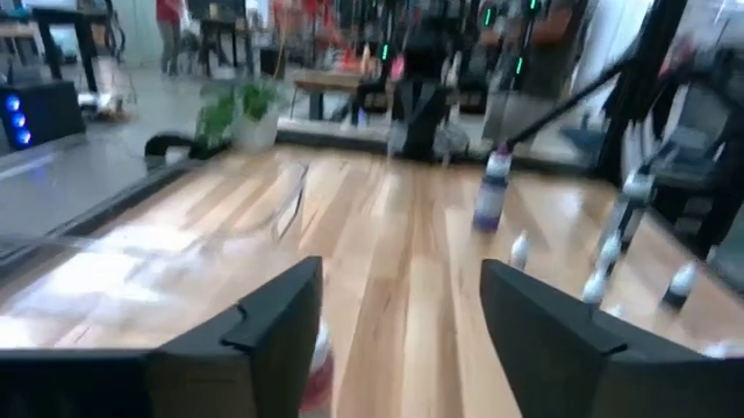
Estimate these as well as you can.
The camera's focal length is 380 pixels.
What's the horizontal offset of the blue bottle at (489, 202) from the tool tip in this view? Round it.
It comes to 0.14 meters right.

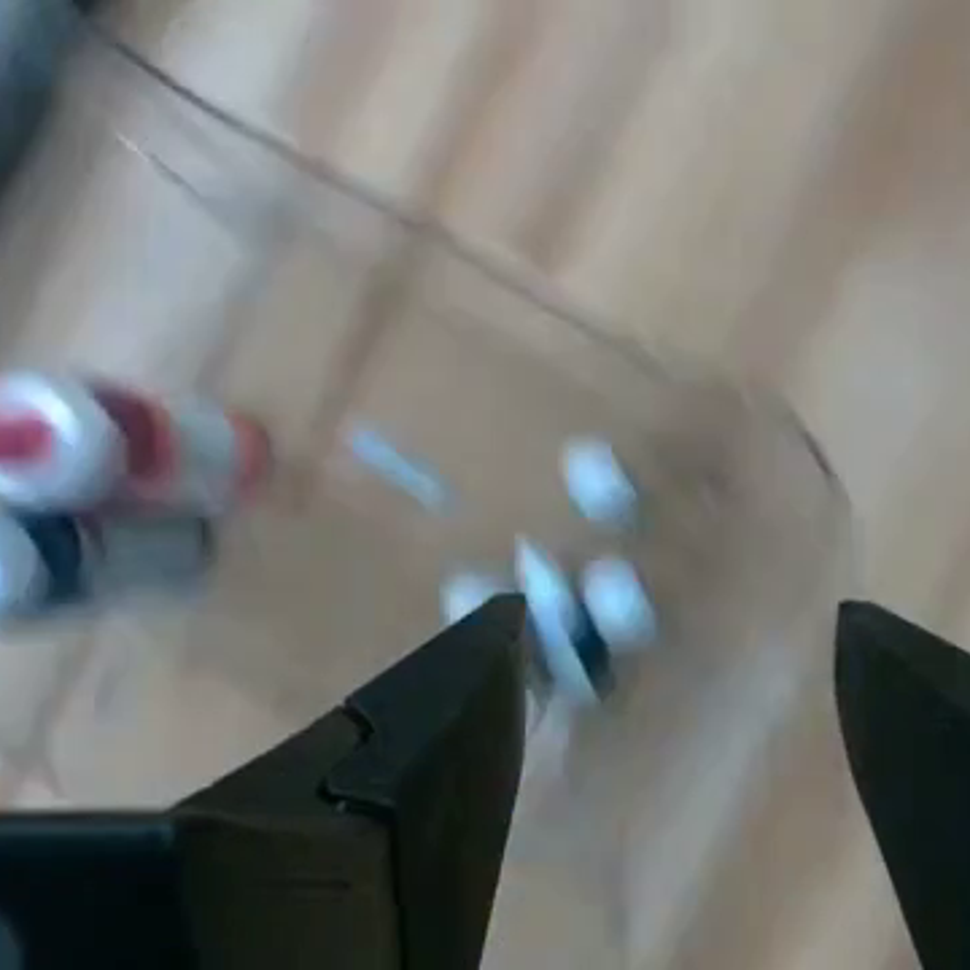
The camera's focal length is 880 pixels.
What's the horizontal offset of the small bottle at (76, 443) from the tool tip in this view? Round it.
It comes to 0.14 meters left.

